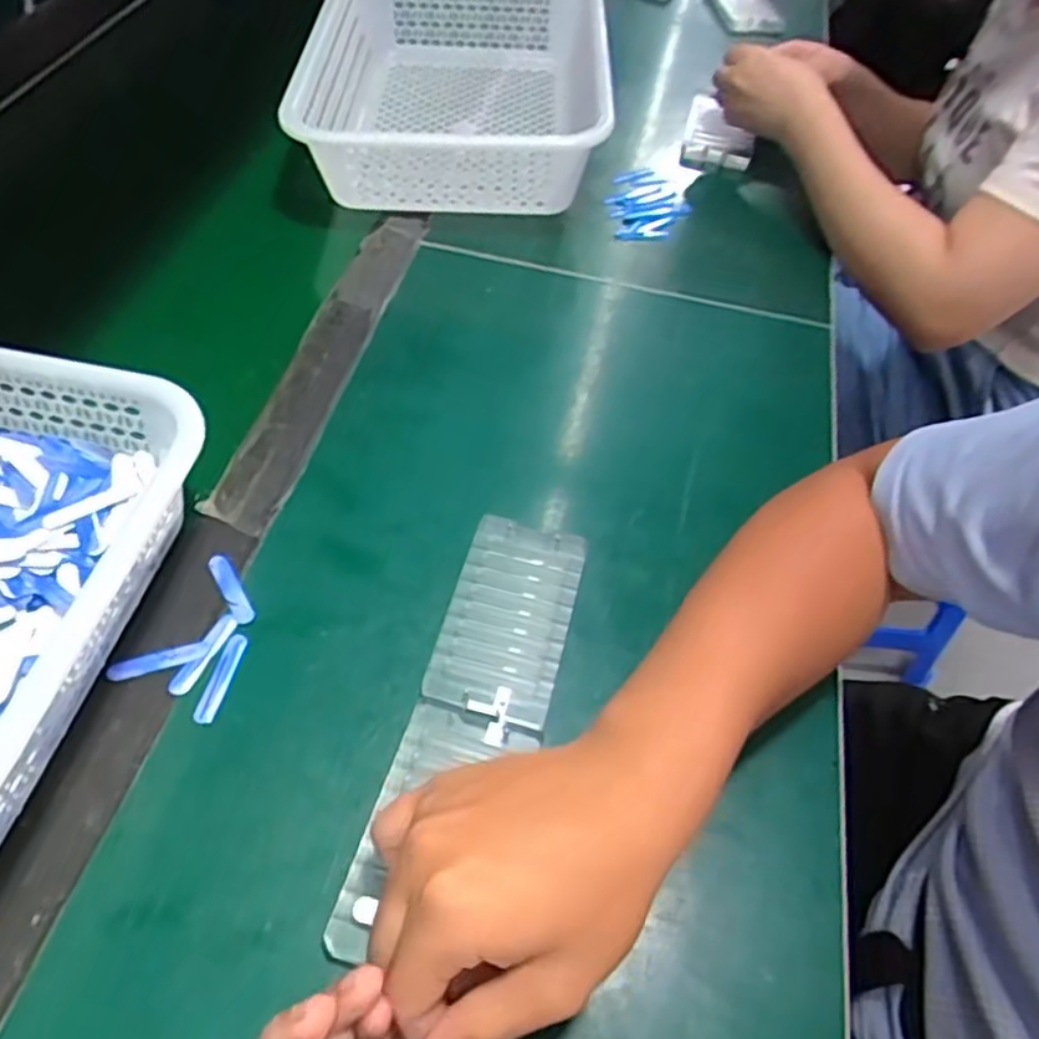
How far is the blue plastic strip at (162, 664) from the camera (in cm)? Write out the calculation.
Edge pixels: (106, 675), (207, 649)
Physical size ≈ 5.6 cm
Apparent size = √((207 - 106)² + (675 - 649)²) = 104 px
Focal length ≈ 780 px
Depth = focal length × physical size / apparent size = 780 × 5.6 / 104 = 42.0 cm
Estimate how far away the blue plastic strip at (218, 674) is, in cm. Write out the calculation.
Edge pixels: (241, 634), (200, 724)
Physical size ≈ 5.3 cm
Apparent size = √((241 - 200)² + (724 - 634)²) = 99 px
Depth = focal length × physical size / apparent size = 780 × 5.3 / 99 = 41.8 cm
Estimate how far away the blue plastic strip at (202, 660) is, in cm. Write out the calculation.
Edge pixels: (232, 615), (172, 696)
Physical size ≈ 5.4 cm
Apparent size = √((232 - 172)² + (696 - 615)²) = 101 px
Depth = focal length × physical size / apparent size = 780 × 5.4 / 101 = 41.7 cm
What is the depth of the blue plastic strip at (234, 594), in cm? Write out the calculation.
Edge pixels: (215, 555), (248, 624)
Physical size ≈ 4.4 cm
Apparent size = √((248 - 215)² + (624 - 555)²) = 76 px
Depth = focal length × physical size / apparent size = 780 × 4.4 / 76 = 45.2 cm
